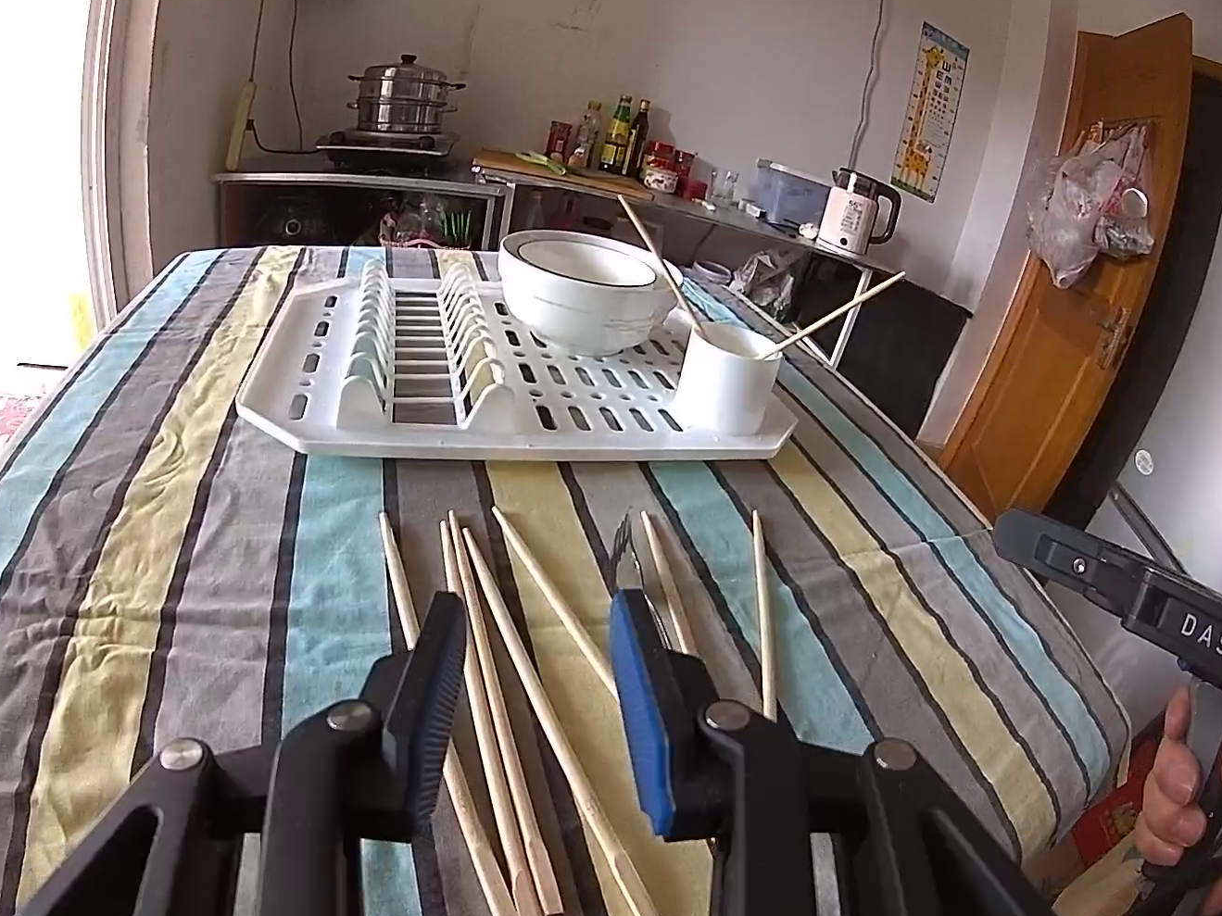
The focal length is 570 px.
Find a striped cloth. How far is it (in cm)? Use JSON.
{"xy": [154, 573], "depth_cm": 21.7}
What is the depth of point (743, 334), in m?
0.403
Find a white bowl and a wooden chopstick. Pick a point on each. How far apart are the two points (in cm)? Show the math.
White bowl: at (586, 293), depth ≈ 39.5 cm
Wooden chopstick: at (591, 811), depth ≈ 17.0 cm
Difference across the image ≈ 24.2 cm
Depth difference = 39.5 − 17.0 = 22.5 cm
Straight-line distance = √(difference across the image² + depth difference²) = √(24.2² + 22.5²) = 33.0 cm
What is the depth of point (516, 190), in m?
1.260
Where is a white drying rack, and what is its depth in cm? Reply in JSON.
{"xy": [370, 364], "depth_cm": 33.7}
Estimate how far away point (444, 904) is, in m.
0.136
